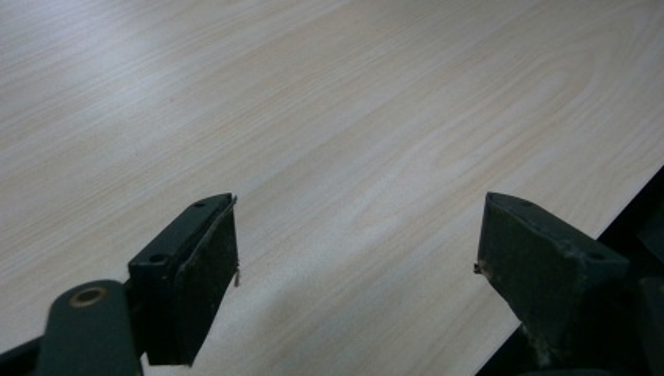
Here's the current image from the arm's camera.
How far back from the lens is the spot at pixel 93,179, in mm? Roughly 158 mm from the viewpoint.
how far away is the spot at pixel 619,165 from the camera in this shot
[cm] Estimated at 16 cm.
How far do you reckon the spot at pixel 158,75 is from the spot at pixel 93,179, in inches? 3 in
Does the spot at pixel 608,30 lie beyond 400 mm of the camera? No
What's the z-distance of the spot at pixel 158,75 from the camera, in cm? I'd estimate 19 cm.
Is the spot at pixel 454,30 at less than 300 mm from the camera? Yes
